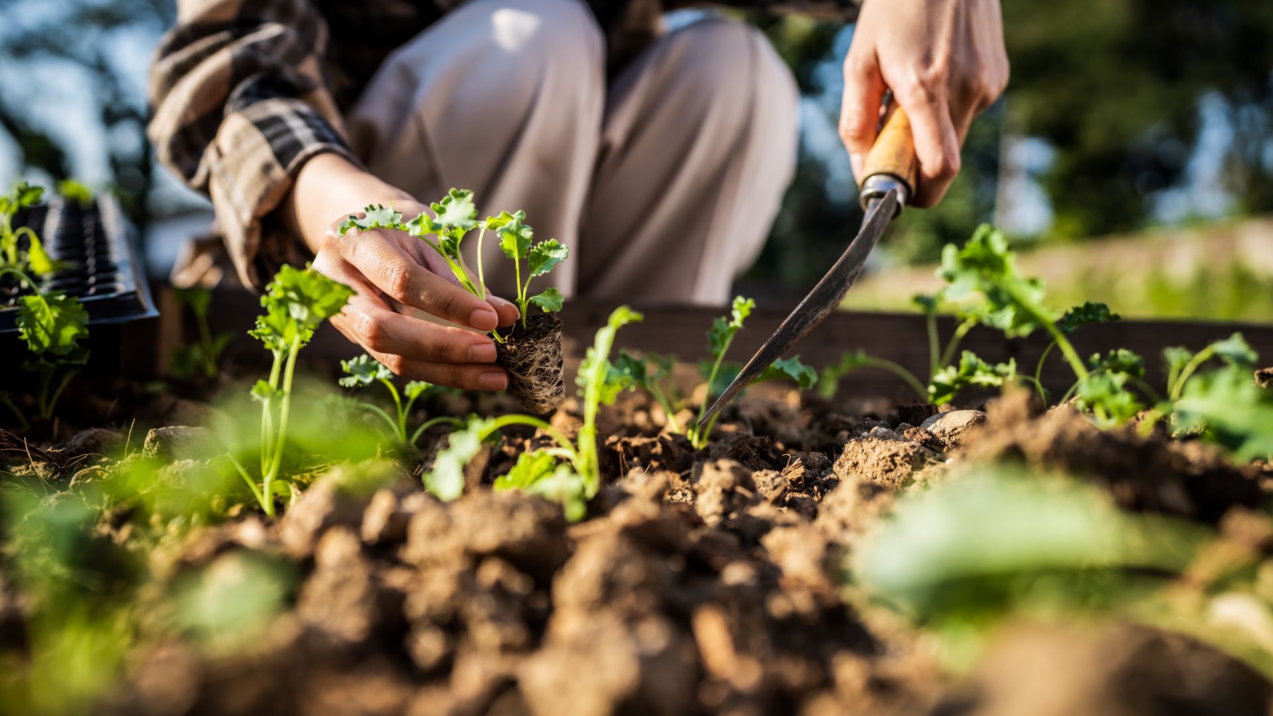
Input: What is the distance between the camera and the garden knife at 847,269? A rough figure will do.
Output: 49 cm.
